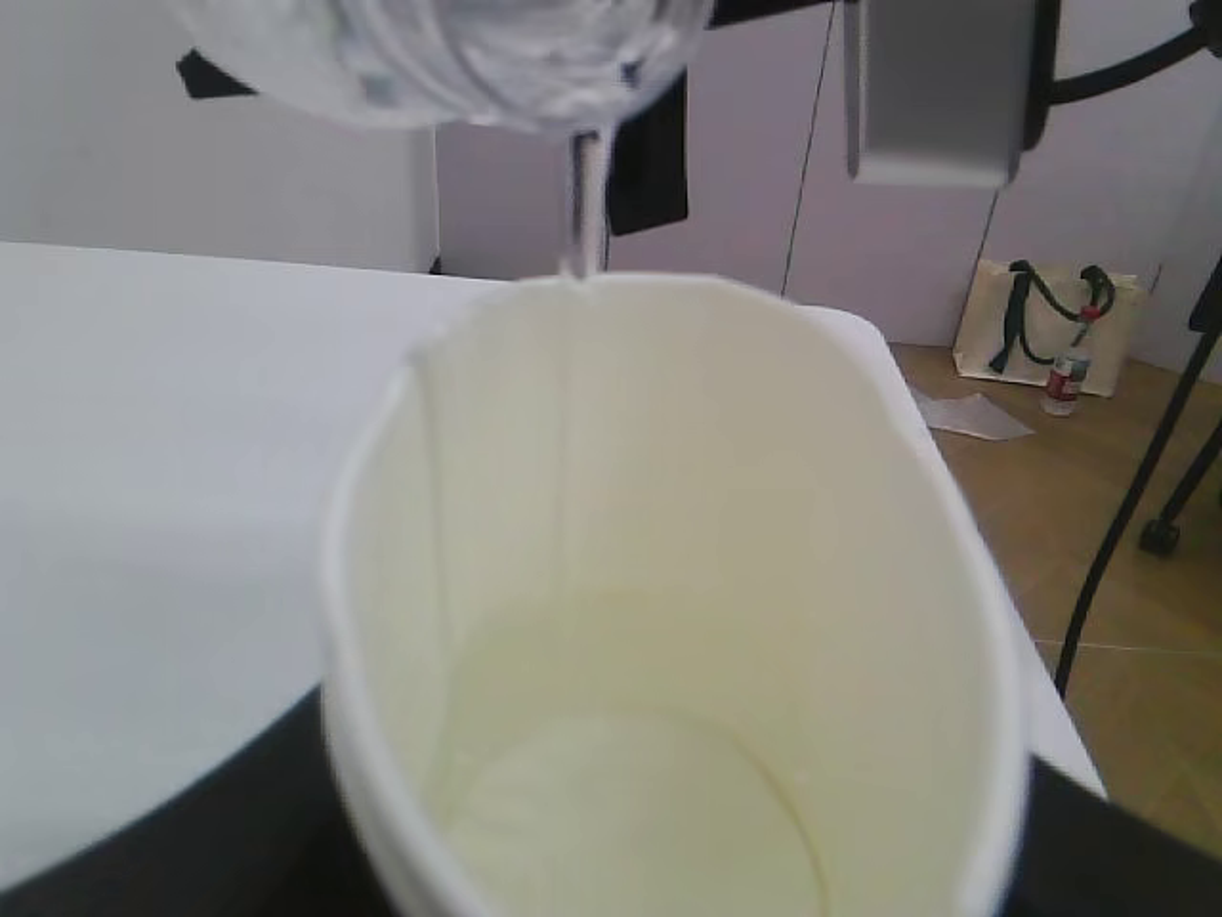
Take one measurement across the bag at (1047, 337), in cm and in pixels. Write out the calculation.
Actual span ≈ 24.8 cm
Endpoints: (1041, 385), (1057, 269)
Span in pixels = sqrt((1057 - 1041)^2 + (385 - 269)^2) = 117 px
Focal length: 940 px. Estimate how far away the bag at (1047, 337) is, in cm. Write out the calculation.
Depth = focal length * actual span / span in pixels = 940 * 24.8 / 117 = 199.2 cm
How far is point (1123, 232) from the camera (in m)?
2.02
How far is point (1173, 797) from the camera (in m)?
1.07
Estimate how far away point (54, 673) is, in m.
0.25
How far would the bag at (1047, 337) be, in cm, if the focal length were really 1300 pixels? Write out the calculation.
Depth = focal length * actual span / span in pixels = 1300 * 24.8 / 117 = 275.6 cm
